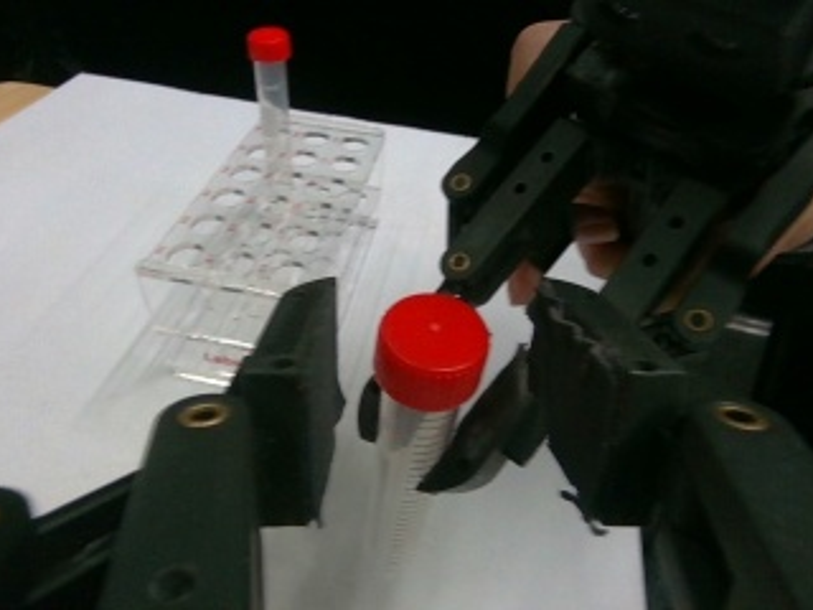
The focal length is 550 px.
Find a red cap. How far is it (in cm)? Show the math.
Location: (433, 349)
Endpoints: (431, 296), (431, 410)
Size in the image = 410 − 296 = 114 px
True size ≈ 2.2 cm
Distance from the camera = focal length × true size / size in the image = 550 × 2.2 / 114 = 10.6 cm
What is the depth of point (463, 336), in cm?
10.1
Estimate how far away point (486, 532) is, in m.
0.24
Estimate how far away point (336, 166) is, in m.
0.31
